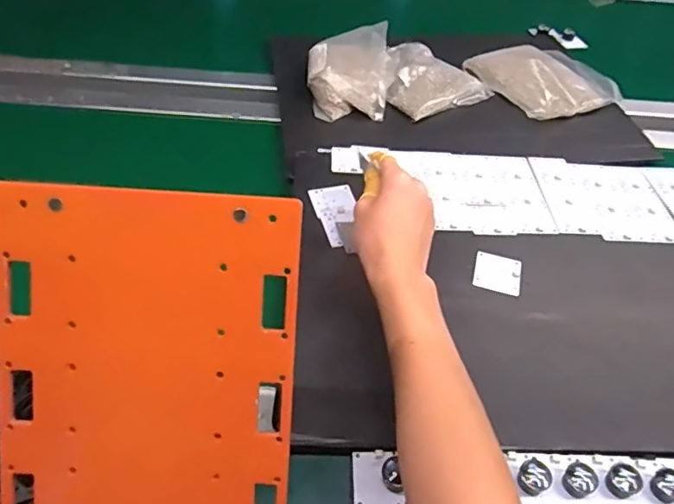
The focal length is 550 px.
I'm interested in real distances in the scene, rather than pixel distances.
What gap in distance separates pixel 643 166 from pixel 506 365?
0.372m

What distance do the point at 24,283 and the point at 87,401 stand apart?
73mm

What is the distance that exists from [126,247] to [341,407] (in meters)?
0.231

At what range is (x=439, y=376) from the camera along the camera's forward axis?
1.138 ft

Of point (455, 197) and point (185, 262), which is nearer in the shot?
point (185, 262)

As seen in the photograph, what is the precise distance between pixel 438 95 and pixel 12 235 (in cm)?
60.3

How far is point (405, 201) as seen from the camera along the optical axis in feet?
1.571

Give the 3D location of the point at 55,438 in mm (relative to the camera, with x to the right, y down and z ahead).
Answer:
(-156, 104, 307)

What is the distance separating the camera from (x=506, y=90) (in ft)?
2.565

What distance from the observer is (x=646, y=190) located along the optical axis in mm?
656

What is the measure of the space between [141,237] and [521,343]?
350 mm

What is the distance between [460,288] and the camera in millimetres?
535

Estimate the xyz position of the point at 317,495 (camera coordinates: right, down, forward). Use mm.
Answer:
(-15, 183, 417)

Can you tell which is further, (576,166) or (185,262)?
(576,166)

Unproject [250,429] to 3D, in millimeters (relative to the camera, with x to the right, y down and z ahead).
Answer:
(-49, 99, 311)

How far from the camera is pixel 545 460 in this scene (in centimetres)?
42.9

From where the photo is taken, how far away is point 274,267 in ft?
0.978

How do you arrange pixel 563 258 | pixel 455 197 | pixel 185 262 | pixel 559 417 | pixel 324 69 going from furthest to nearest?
pixel 324 69, pixel 455 197, pixel 563 258, pixel 559 417, pixel 185 262

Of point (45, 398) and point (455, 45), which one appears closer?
point (45, 398)

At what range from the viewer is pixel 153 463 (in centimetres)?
31.3

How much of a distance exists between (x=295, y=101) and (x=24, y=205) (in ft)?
1.730

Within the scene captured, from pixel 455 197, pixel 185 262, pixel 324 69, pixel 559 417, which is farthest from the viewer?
pixel 324 69

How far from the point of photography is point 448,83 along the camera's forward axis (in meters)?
0.784
